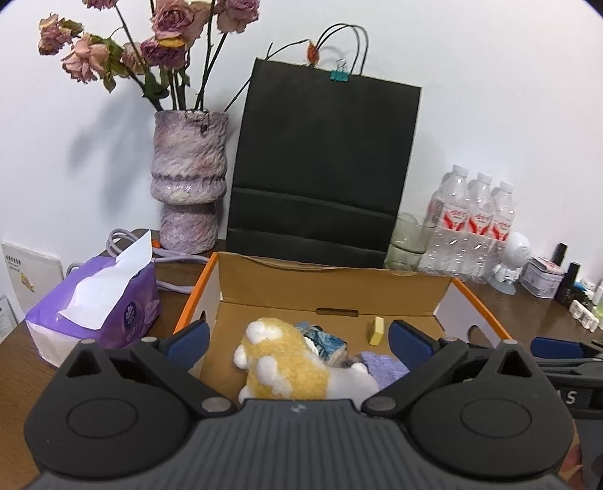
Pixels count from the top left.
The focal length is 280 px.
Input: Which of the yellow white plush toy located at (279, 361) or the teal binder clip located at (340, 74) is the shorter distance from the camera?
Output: The yellow white plush toy.
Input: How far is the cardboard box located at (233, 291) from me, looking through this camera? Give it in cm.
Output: ~34.8 centimeters.
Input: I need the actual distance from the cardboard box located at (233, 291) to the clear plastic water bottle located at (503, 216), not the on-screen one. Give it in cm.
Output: ~52.5 centimeters.
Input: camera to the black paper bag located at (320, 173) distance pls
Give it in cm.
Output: ~39.5 centimeters.
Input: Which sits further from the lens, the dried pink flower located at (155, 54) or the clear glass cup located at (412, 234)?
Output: The clear glass cup.
